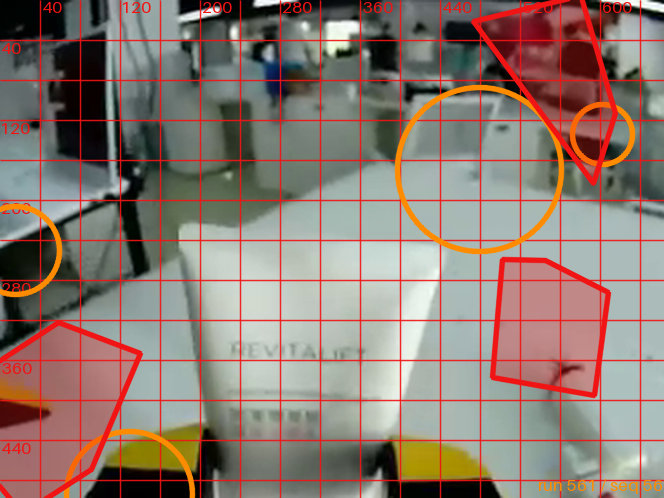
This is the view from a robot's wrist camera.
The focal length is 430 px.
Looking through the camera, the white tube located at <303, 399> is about 9.9 centimetres away.
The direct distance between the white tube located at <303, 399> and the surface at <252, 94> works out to 328.7 centimetres.
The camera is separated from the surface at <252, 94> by 309.7 centimetres.
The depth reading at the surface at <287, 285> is 9.7 centimetres.
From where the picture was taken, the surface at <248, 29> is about 488.6 centimetres away.
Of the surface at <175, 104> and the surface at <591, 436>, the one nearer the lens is the surface at <591, 436>.
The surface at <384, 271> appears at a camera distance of 9.8 centimetres.
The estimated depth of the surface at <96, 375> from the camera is 40.8 centimetres.
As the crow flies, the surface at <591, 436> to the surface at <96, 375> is 48.8 centimetres.
